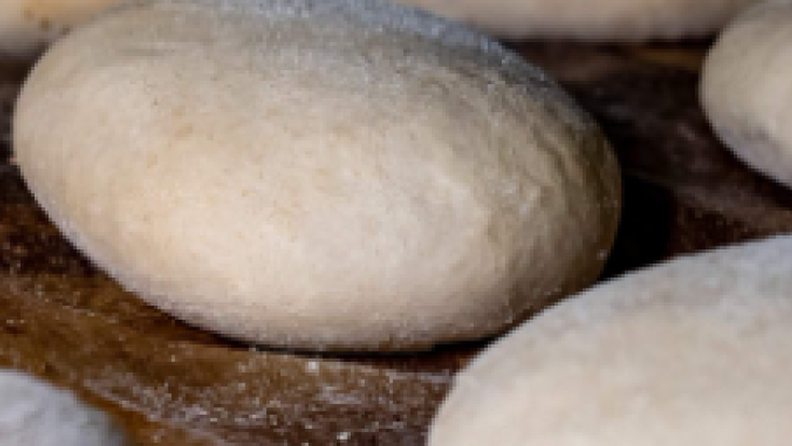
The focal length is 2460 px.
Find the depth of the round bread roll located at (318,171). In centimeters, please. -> ~53 cm
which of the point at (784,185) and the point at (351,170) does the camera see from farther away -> the point at (784,185)
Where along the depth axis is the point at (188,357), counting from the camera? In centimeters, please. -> ~54 cm
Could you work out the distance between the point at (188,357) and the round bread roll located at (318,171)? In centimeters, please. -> ~5 cm
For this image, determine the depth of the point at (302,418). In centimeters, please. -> ~51 cm
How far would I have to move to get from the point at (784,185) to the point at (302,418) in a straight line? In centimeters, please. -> ~18 cm
